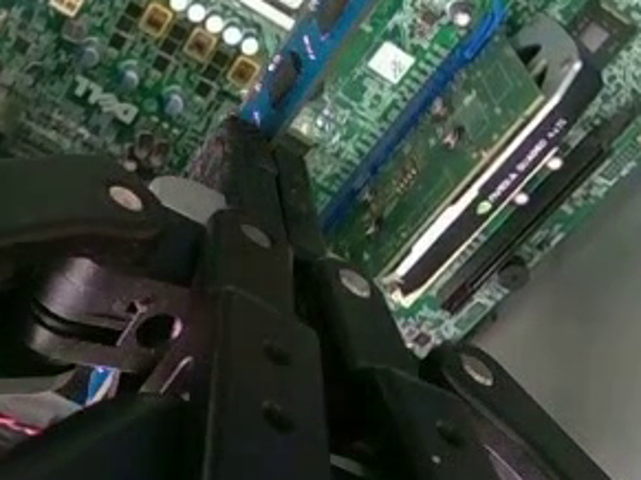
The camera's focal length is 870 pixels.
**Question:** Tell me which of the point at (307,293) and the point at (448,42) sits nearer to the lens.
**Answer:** point at (307,293)

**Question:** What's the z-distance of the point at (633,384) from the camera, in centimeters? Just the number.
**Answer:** 28

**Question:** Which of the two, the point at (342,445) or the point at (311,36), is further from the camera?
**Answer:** point at (311,36)

